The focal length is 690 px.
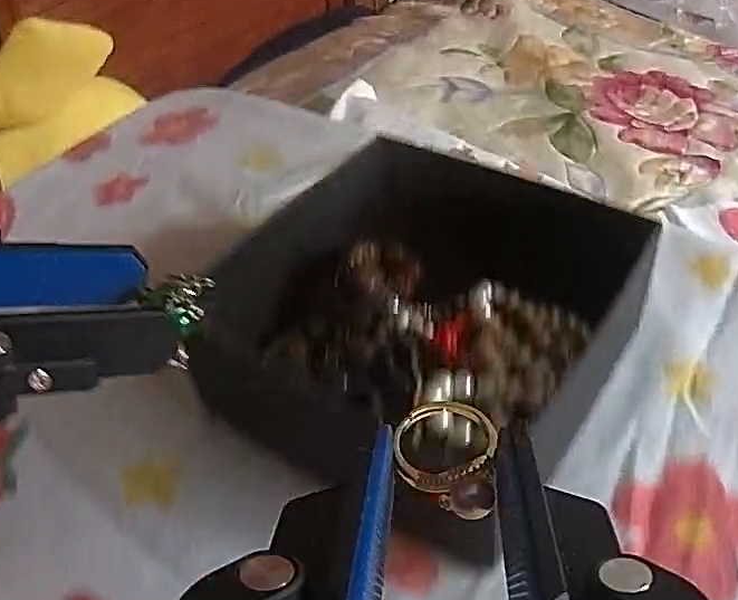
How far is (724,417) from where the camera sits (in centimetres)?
23.2

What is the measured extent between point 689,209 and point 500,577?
0.69 metres

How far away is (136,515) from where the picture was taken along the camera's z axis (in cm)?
22.9

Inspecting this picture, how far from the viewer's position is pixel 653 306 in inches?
10.94

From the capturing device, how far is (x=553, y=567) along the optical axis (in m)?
0.08

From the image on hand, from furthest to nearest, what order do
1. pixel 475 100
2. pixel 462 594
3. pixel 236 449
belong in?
pixel 475 100, pixel 236 449, pixel 462 594

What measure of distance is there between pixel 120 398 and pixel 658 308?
9.06 inches

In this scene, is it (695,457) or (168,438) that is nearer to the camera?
(695,457)

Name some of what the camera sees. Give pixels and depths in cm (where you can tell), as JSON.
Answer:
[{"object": "earring", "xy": [183, 298]}, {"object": "floral quilt", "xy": [672, 101], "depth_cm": 97.9}, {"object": "gold ring", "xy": [446, 447]}]

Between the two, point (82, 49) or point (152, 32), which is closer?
point (82, 49)

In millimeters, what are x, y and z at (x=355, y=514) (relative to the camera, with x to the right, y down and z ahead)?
(-2, 30, 92)

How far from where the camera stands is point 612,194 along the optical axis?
0.80 m

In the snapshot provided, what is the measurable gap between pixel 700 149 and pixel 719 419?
0.77m

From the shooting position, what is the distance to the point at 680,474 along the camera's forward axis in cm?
21.7

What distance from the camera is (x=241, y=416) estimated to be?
0.785ft

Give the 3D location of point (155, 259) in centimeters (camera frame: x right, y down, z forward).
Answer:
(-10.9, -2.0, 33.8)

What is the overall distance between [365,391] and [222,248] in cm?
13.4

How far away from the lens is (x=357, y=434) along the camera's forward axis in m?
0.19
